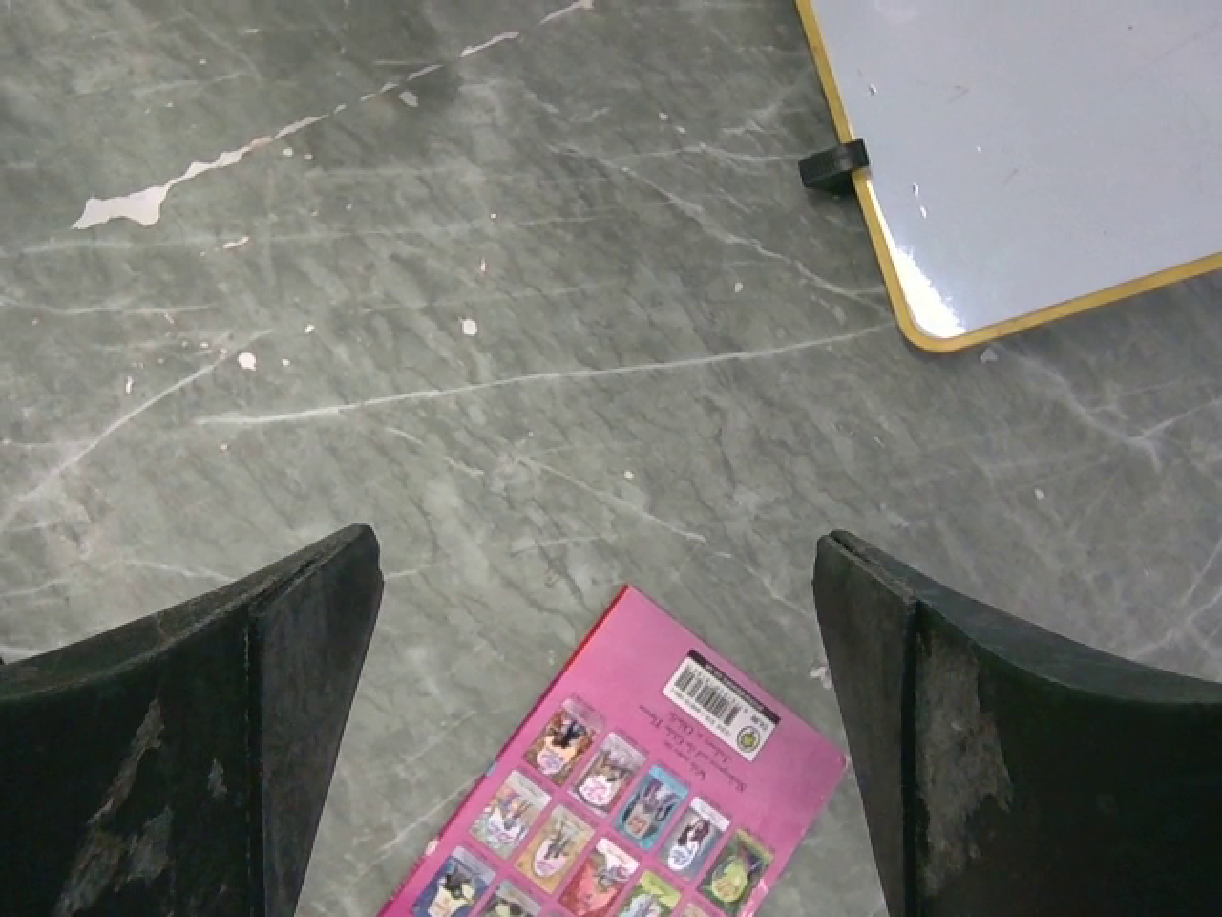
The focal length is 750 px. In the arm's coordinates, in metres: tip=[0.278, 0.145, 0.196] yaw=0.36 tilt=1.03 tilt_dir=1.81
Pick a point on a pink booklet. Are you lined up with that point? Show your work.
Pink booklet: at (655, 791)
Going straight down, the gripper lands at: (536, 548)
Gap right in the picture ≈ 0.053 m
Gap up in the picture ≈ -0.103 m
Picture right, in the arm's axes = (cos(yaw), sin(yaw)) = (cos(0.36), sin(0.36)) = (0.936, 0.352)
Picture up, in the arm's axes = (-sin(yaw), cos(yaw)) = (-0.352, 0.936)
Move = gap right · picture right + gap up · picture up = 0.053 · (0.936, 0.352) + (-0.103) · (-0.352, 0.936) = (0.086, -0.078) m
Goal = tip + move = (0.278, 0.145) + (0.086, -0.078) = (0.364, 0.067) m
Length of the move = √(0.086² + (-0.078)²) = 0.116 m
Lined up (within 0.02 m)? 0.116 ≥ 0.02, so no
